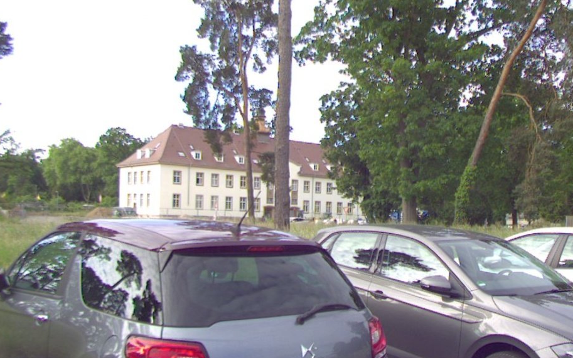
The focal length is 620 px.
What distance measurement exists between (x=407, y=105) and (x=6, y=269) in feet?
127

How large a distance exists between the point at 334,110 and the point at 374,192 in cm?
986

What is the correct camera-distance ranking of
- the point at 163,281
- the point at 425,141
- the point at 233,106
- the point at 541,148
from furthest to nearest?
the point at 233,106 > the point at 425,141 > the point at 541,148 > the point at 163,281

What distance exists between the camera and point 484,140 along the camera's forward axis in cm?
3983

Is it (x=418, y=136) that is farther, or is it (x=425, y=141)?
(x=425, y=141)

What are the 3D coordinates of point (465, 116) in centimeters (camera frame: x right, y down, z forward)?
(1187, -395, 4069)

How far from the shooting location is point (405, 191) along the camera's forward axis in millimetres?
42249

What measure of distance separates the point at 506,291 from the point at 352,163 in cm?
6613

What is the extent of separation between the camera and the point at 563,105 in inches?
1495

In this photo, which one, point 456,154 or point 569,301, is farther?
point 456,154

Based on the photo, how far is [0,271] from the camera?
4303mm

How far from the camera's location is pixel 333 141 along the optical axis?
249ft

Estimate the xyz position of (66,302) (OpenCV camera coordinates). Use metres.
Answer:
(-1.23, 0.67, 3.57)

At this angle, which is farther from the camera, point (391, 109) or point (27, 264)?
point (391, 109)

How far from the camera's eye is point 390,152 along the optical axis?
45.9m

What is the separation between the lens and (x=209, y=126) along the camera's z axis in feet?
177

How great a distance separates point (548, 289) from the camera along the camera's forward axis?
4.93m

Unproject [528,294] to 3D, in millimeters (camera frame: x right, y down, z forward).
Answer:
(1877, 862, 4637)

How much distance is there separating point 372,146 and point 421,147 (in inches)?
144

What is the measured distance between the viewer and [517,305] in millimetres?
4460

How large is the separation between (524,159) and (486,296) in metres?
38.2

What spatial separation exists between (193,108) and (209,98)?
8.00 feet

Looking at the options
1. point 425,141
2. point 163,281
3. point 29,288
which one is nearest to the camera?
point 163,281
